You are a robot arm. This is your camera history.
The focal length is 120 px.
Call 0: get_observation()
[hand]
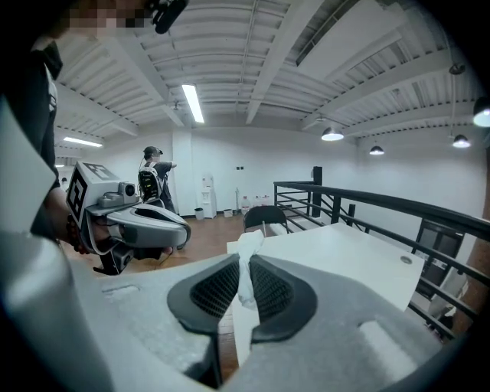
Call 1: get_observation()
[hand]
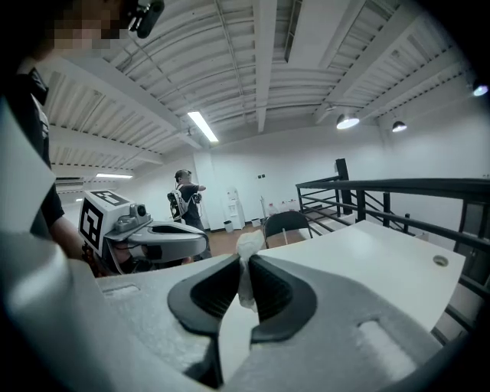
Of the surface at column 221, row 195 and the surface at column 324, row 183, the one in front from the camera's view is the surface at column 324, row 183.
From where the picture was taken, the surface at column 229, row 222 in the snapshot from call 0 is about 9.5 feet away.
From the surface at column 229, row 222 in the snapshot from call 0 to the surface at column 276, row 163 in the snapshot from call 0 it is 7.2 feet.
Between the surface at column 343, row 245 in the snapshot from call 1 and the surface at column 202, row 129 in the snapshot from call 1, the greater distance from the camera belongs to the surface at column 202, row 129 in the snapshot from call 1.
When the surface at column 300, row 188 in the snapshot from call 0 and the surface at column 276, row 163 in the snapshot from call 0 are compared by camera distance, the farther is the surface at column 276, row 163 in the snapshot from call 0.
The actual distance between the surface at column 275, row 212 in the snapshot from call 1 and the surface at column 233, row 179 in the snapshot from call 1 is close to 5.1 feet.
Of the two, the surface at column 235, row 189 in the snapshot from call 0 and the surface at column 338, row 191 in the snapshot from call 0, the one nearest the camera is the surface at column 338, row 191 in the snapshot from call 0.
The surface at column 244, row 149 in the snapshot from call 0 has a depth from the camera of 10.4 feet.
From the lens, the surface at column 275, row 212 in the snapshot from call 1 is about 10.6 feet away.
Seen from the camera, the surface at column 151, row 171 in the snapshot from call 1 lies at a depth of 11.1 feet.
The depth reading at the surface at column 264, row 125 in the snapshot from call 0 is 10.2 feet.
